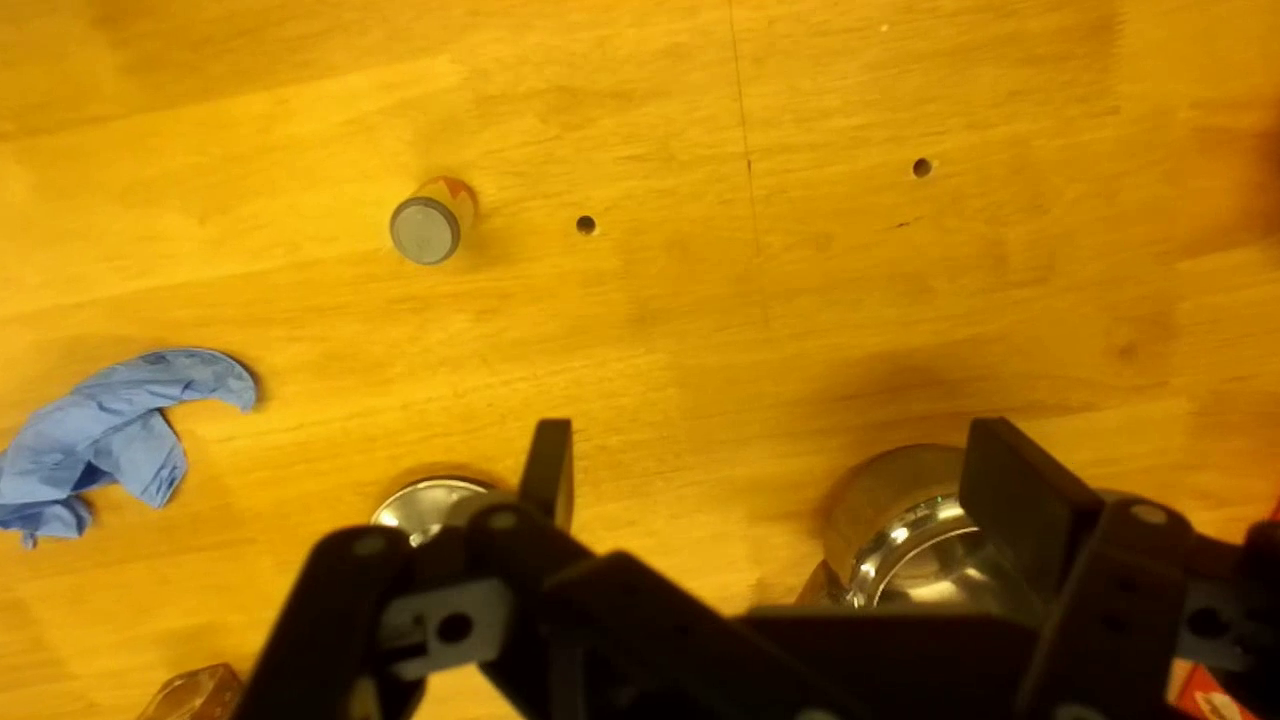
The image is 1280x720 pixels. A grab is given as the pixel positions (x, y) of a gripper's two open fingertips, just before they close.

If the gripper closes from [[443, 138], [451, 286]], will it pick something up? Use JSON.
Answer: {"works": true}

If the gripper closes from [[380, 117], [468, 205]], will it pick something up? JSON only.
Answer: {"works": false, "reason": "finger_hits_object"}

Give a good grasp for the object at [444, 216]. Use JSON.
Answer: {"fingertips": [[401, 172], [480, 259]]}

